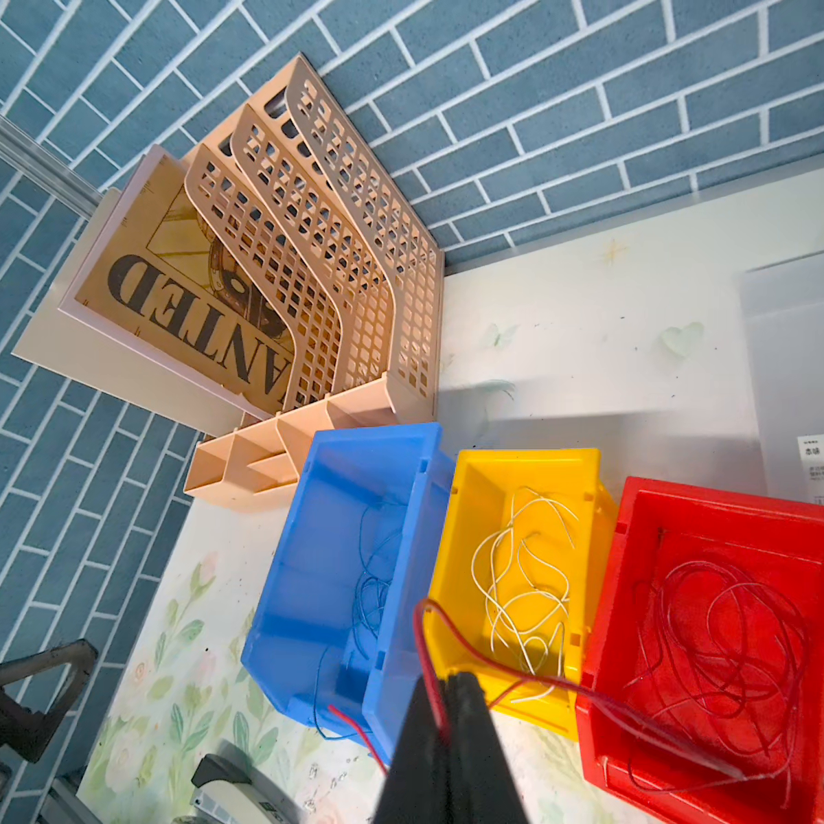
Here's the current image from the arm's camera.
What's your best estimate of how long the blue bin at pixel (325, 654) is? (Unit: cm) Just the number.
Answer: 25.4
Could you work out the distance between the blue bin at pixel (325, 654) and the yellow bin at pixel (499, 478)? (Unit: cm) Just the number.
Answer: 23.5
